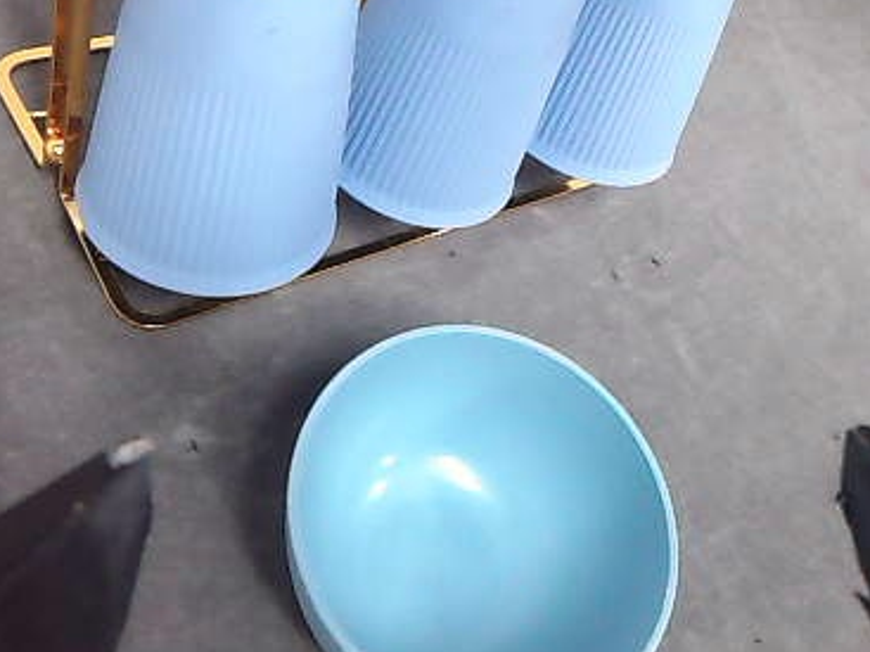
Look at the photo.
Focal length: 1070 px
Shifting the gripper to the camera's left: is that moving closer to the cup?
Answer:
yes
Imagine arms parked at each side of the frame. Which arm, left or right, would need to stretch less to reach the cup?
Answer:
left
